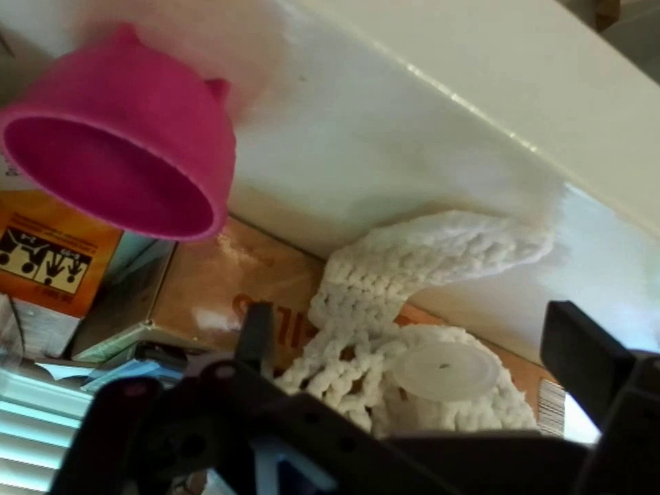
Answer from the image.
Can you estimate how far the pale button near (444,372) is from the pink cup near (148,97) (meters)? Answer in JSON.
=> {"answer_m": 0.126}
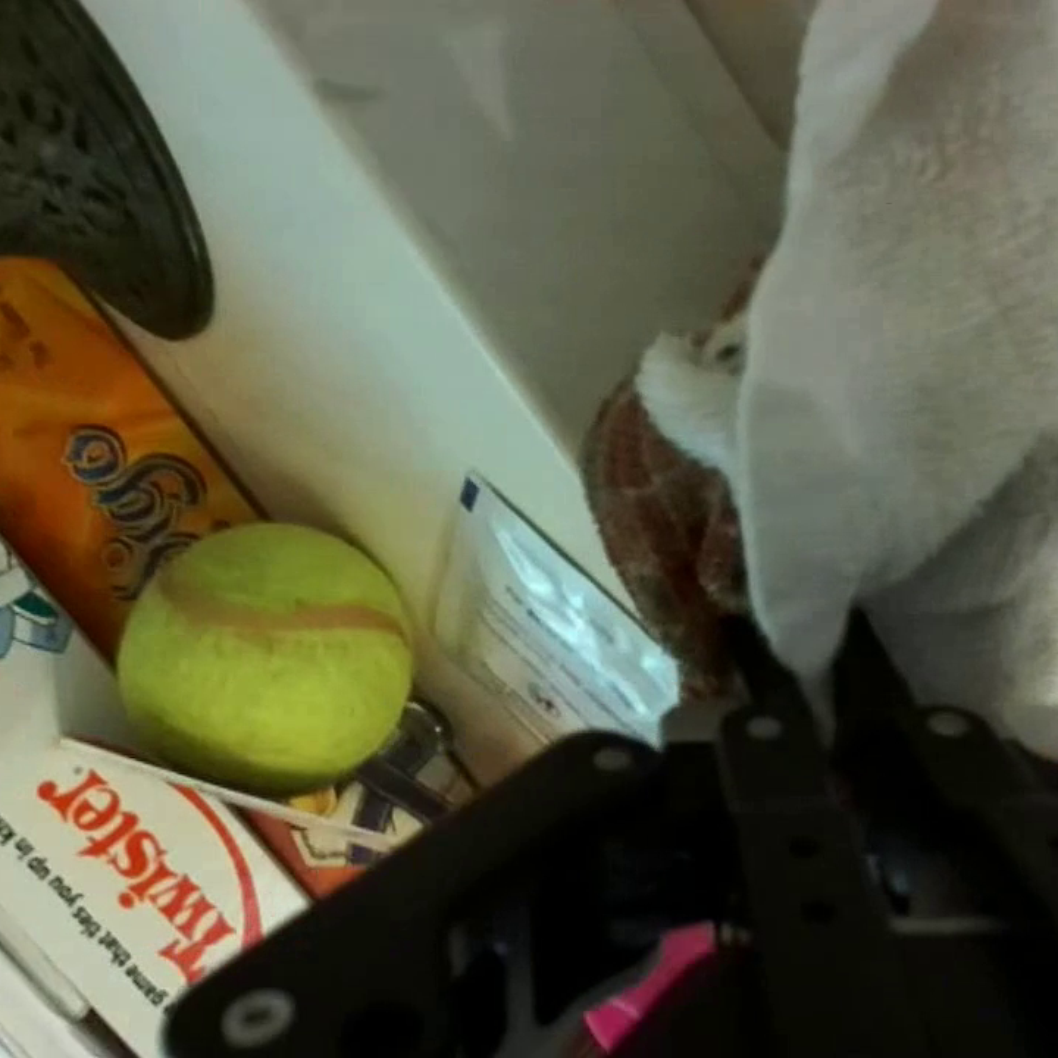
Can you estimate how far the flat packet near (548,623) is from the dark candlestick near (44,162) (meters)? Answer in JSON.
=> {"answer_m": 0.130}
